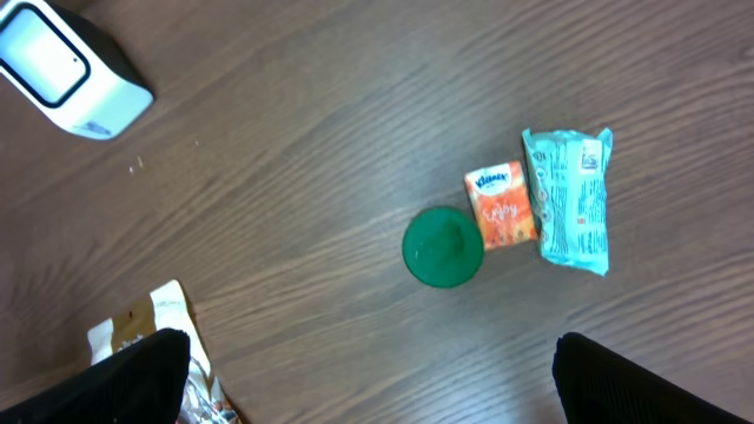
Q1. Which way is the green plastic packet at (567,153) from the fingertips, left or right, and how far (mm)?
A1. right: 172 millimeters

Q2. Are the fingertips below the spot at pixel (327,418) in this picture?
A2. no

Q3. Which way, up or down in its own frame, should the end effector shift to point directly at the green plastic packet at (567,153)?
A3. down

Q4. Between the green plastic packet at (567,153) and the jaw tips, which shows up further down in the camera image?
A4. the jaw tips

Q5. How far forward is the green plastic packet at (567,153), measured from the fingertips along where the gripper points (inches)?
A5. around 10.3 inches

